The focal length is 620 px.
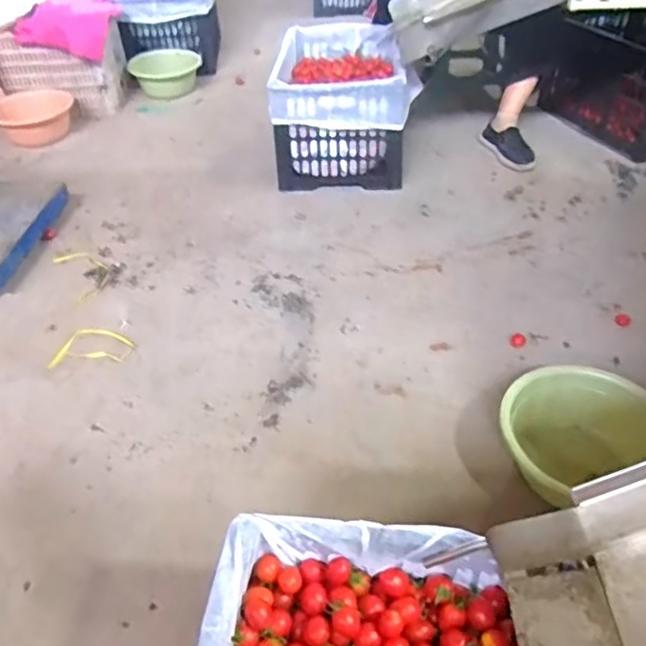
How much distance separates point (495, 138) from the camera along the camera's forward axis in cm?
175.8

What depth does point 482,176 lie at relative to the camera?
1699 mm

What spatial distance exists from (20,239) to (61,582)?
0.821 m

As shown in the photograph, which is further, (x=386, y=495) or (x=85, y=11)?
(x=85, y=11)

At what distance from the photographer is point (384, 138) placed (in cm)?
161.1

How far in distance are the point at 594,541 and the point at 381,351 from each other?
69.4cm

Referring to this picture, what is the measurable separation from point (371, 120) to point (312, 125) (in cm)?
15.3

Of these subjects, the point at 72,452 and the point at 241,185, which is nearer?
the point at 72,452

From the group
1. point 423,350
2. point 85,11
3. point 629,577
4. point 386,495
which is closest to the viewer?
point 629,577

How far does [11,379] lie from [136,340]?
0.792 ft

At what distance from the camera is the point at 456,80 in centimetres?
212.8

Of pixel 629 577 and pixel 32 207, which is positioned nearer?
pixel 629 577

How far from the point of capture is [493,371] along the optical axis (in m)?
1.164

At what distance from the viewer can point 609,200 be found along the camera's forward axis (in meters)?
1.557

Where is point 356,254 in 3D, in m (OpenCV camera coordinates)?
(0.079, -0.159, 1.444)

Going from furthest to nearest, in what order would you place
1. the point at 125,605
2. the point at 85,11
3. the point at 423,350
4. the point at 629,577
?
the point at 85,11
the point at 423,350
the point at 125,605
the point at 629,577

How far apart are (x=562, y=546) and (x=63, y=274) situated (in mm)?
1248

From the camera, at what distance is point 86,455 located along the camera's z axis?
1063mm

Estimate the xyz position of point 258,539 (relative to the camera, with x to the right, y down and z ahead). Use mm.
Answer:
(-65, 217, 618)

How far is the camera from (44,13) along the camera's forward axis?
6.704 feet

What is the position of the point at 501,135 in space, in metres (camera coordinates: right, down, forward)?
(0.502, -0.527, 1.735)

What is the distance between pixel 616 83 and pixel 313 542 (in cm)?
165.7

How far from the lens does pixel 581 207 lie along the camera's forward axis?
154.8 centimetres
